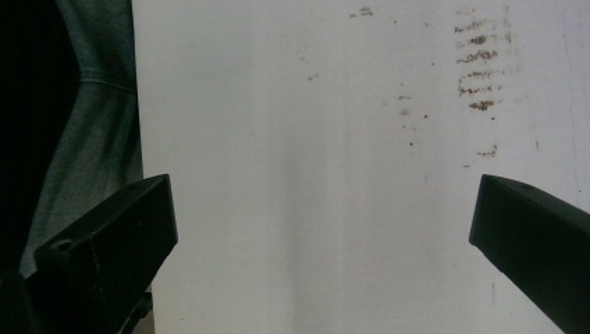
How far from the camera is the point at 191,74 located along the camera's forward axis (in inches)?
8.20

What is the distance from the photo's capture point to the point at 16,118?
0.263 metres

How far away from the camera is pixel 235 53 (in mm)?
208

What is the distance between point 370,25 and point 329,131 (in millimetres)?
79

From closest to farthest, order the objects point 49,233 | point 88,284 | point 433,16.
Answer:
1. point 88,284
2. point 433,16
3. point 49,233

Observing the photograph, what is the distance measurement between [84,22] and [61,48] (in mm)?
34

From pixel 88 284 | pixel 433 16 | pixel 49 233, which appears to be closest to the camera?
pixel 88 284

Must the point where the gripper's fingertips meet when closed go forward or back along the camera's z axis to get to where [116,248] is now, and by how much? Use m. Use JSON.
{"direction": "back", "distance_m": 0.046}

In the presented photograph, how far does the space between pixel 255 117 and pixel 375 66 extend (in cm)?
9.0

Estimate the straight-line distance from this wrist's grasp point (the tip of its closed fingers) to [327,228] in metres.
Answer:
0.104

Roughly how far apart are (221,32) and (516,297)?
0.274 metres

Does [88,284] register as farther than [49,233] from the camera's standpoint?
No

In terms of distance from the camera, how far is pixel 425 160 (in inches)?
8.20

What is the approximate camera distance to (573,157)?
20.8cm

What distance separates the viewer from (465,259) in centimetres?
20.8

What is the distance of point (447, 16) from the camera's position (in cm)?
20.7

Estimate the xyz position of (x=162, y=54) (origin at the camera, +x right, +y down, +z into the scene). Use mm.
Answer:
(-92, -77, 208)

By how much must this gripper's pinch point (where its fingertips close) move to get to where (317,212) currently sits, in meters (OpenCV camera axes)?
(0.007, 0.025, 0.096)

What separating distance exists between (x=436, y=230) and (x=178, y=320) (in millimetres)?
189

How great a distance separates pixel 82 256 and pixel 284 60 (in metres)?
0.179

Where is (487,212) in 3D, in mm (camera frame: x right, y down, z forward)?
(60, 14, 93)

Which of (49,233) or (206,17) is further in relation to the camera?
(49,233)

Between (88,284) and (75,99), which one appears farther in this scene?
(75,99)

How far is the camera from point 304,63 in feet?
0.682

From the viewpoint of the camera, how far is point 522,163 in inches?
8.19

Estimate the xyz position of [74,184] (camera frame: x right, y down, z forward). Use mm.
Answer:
(-214, 17, 292)

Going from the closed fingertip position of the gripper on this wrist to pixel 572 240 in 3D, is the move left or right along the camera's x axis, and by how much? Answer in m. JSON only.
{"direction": "right", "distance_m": 0.053}
